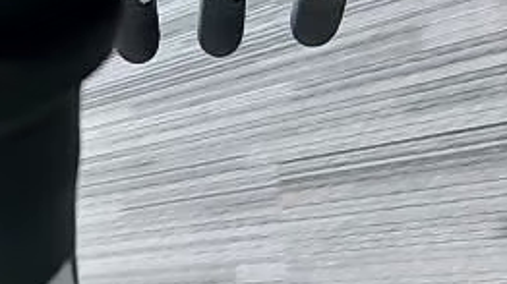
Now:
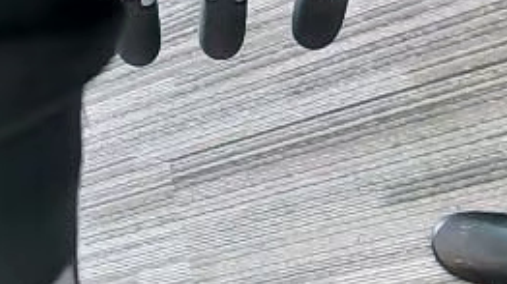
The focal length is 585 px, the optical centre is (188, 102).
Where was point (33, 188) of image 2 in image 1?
on the gripper
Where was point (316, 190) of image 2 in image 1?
[424, 211]
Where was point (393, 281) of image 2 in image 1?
out of view
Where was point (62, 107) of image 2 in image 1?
on the gripper
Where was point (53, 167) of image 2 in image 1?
on the gripper
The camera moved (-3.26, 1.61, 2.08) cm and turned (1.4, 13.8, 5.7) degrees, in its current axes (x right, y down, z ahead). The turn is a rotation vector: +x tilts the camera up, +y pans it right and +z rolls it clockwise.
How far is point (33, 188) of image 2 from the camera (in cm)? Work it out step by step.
In image 1: it moves with the camera, so can't triangulate
Depth by eye ≈ 6.3 cm
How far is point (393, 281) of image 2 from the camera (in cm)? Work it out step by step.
In image 1: out of view, so can't triangulate
Depth by eye ≈ 55.8 cm
